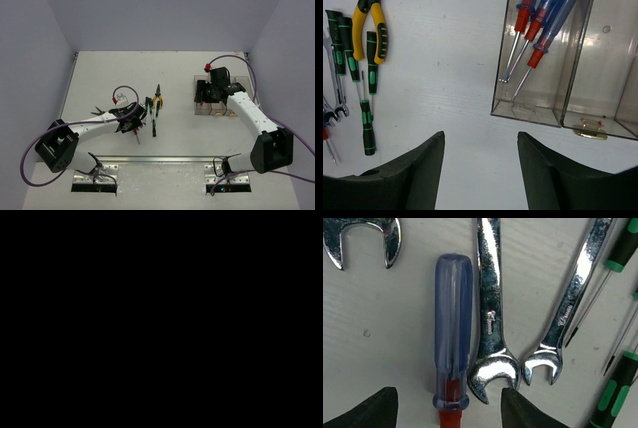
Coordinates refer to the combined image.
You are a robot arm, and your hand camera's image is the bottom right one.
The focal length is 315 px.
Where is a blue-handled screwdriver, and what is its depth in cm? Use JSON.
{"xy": [452, 315], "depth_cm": 15.6}
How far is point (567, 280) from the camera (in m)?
0.172
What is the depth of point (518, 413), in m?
0.108
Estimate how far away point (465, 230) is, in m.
0.156
